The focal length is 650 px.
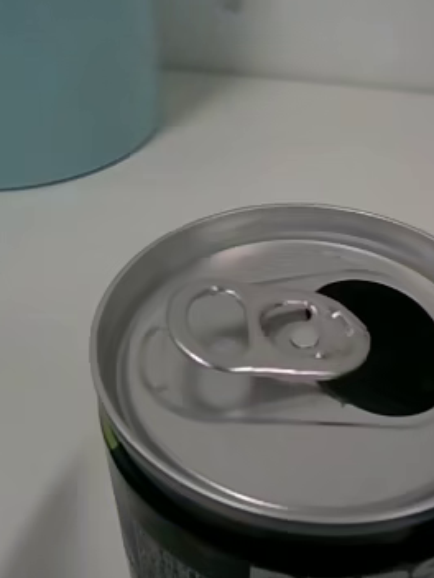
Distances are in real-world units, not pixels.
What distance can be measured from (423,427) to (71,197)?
9.70 inches

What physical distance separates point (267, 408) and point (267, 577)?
17 mm

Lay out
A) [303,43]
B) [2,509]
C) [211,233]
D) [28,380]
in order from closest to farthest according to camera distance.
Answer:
[211,233]
[2,509]
[28,380]
[303,43]

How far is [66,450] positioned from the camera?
18.9 cm

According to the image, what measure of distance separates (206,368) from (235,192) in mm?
222

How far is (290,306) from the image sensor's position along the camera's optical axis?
0.085 m

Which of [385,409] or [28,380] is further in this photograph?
[28,380]

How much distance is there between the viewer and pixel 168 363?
7.8 cm

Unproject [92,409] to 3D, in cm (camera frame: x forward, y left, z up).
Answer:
(19.9, 3.8, -3.6)

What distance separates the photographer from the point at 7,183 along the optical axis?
29.6 cm

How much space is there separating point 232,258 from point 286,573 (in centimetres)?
4.3

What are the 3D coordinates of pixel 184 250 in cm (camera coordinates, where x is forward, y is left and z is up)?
(9.2, 0.5, 0.6)

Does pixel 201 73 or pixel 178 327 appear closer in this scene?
pixel 178 327

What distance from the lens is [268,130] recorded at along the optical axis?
340mm

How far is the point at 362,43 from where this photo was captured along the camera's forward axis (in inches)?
14.40

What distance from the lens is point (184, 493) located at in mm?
66

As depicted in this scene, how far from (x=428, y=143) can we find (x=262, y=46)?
4.88 inches

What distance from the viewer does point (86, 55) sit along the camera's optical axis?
277 millimetres

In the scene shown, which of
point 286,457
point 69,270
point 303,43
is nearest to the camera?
point 286,457

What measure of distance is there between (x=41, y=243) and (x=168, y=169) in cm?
7.6

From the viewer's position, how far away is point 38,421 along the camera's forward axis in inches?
7.74

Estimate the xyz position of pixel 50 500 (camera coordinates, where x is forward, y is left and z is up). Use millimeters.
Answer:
(176, 45, -56)

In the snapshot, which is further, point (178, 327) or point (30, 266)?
point (30, 266)
